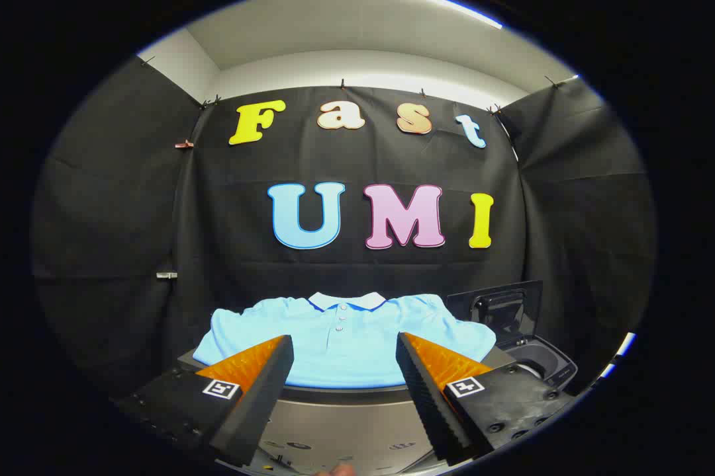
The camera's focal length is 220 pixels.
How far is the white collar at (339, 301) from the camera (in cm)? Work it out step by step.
Real size ≈ 14.9 cm
Edges: (310, 302), (384, 301)
Size in the image = √((384 − 310)² + (302 − 301)²) = 74 px
Depth = focal length × real size ÷ size in the image = 220 × 14.9 ÷ 74 = 44.3 cm
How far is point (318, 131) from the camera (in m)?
0.90
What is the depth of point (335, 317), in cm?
33.8
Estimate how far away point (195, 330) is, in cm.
84.2
